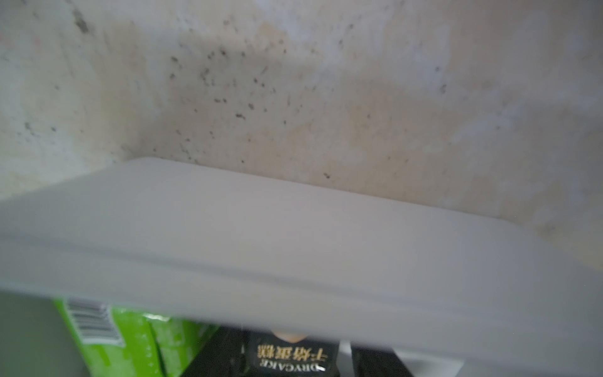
Q1. I'd like the distance from the camera to the surface at x=209, y=123.
A1. 77 millimeters.

Q2. Camera-to-surface at x=95, y=317 range?
A2. 68 millimeters.

Q3. How far is the surface at x=339, y=129 from where the picture was taken?
A3. 76 millimeters.

Q4. Distance of the surface at x=270, y=145 relative to the surface at x=128, y=33?
A4. 55 millimeters.

Q5. Compute the depth of the surface at x=370, y=143 in camera coordinates.
A5. 77 millimeters.

Q6. Between the surface at x=95, y=317 and the surface at x=370, y=143, how far is it?
A6. 107 millimeters.

